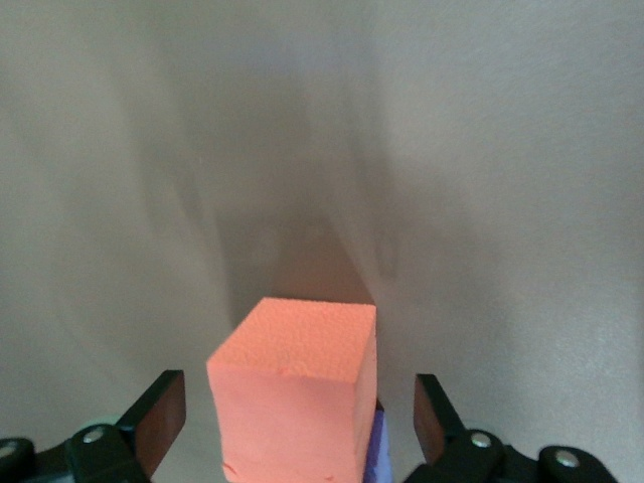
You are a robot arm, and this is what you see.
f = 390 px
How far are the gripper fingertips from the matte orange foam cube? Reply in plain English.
Roughly 34 millimeters.
